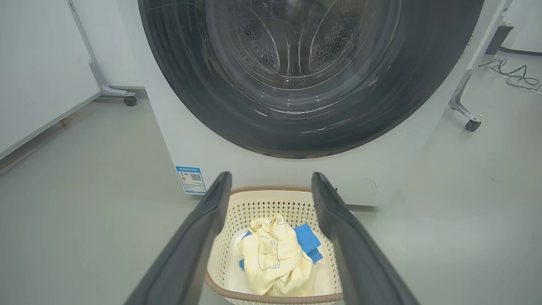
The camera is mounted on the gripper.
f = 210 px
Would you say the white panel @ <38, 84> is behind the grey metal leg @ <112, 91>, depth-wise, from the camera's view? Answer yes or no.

No

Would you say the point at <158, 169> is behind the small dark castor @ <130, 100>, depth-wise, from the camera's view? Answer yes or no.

No

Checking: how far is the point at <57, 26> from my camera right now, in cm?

Somewhere near 83.6 cm.

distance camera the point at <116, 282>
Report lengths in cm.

45.2 cm or so.

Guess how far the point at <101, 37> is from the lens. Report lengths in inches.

It's roughly 38.4 in from the lens.

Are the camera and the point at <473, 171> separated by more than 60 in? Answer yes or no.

No

